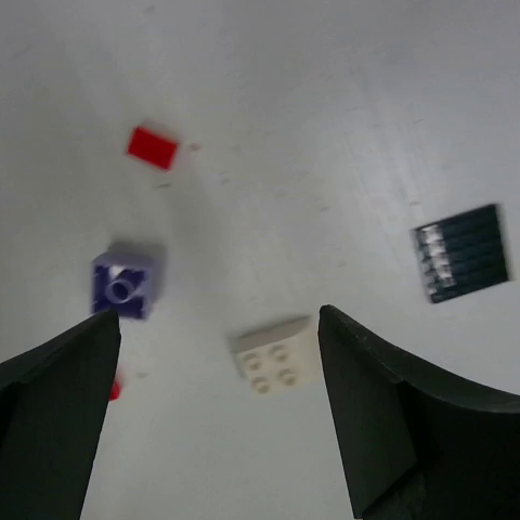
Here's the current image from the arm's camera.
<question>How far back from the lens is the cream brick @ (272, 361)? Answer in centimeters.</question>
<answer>Looks like 24.6cm.</answer>
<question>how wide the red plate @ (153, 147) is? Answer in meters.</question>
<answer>Looks like 0.016m.</answer>
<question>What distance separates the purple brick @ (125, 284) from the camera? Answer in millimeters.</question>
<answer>It's 231mm away.</answer>
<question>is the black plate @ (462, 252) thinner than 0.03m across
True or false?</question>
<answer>False.</answer>
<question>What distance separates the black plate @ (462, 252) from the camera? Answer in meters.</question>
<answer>0.245m.</answer>
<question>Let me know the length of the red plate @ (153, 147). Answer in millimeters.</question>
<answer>Around 25mm long.</answer>
